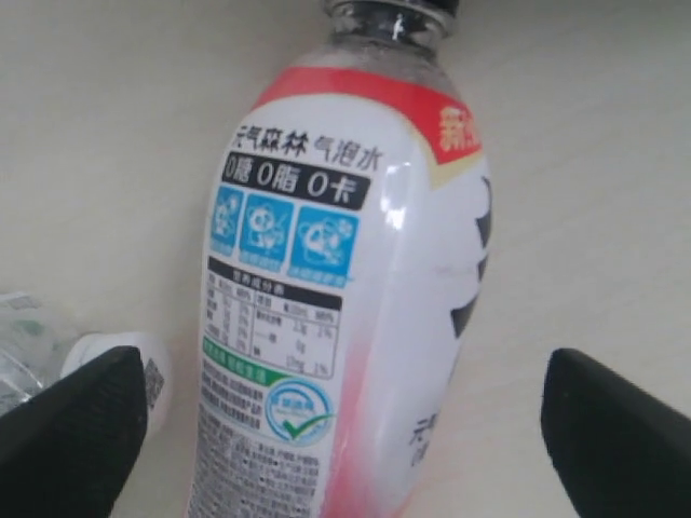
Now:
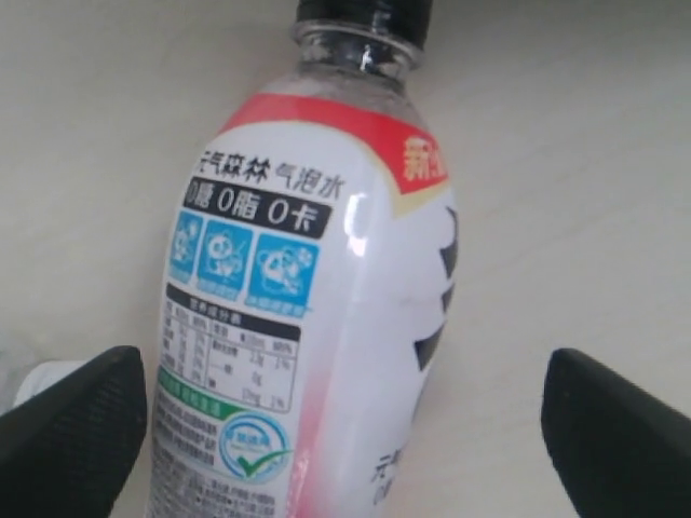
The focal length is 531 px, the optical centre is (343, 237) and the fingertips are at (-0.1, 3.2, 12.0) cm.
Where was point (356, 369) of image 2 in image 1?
[395, 337]
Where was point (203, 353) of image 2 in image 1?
[247, 323]
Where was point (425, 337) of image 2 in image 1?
[462, 305]
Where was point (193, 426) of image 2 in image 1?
[239, 393]
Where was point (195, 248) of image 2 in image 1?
[237, 222]
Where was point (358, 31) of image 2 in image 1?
[391, 1]
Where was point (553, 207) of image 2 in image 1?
[583, 176]
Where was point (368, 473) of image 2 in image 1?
[406, 436]
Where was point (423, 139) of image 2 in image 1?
[458, 109]
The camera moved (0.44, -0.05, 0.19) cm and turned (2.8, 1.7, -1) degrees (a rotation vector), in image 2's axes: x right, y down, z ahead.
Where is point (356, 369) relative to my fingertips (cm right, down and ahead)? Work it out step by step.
In image 1: (395, 337)
Lens distortion: small
With the camera's turn undone = (395, 337) rotated by (-2.8, -1.7, 1) degrees = (378, 365)
Parallax in x = 378 − 356 = 22 px
Pixels from centre = 378 − 343 = 35 px
Depth = (focal length × move right − pixels from centre × move ahead) ÷ parallax = (531 × 0.44 − 35 × 0.19) ÷ 22 = (233.64 − 6.65) ÷ 22 = 226.99 ÷ 22 = 10.3 cm
Right of the camera = (x − centre x) × depth ÷ focal length = (356 − 343) × 10.3 ÷ 531 = 0.3 cm
Down from the camera = (y − centre y) × depth ÷ focal length = (369 − 237) × 10.3 ÷ 531 = 2.6 cm
From the fingertips = (right, down, depth) − fingertips = (0.3, 2.6, 10.3) − (-0.1, 3.2, 12.0) = (0.4, -0.6, -1.7) cm
Between the fingers? maybe
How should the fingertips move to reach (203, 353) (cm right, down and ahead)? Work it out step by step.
In image 1: (247, 323)
Lens distortion: small
With the camera's turn undone = (247, 323) rotated by (-2.8, -1.7, 1) degrees = (228, 349)
Parallax in x = 228 − 203 = 25 px
Pixels from centre = 228 − 343 = -115 px
Depth = (focal length × move right − pixels from centre × move ahead) ÷ parallax = (531 × 0.44 − (-115) × 0.19) ÷ 25 = (233.64 − (-21.85)) ÷ 25 = 255.49 ÷ 25 = 10.2 cm
Right of the camera = (x − centre x) × depth ÷ focal length = (203 − 343) × 10.2 ÷ 531 = -2.7 cm
Down from the camera = (y − centre y) × depth ÷ focal length = (353 − 237) × 10.2 ÷ 531 = 2.2 cm
From the fingertips = (right, down, depth) − fingertips = (-2.7, 2.2, 10.2) − (-0.1, 3.2, 12.0) = (-2.6, -1.0, -1.8) cm
Between the fingers? maybe
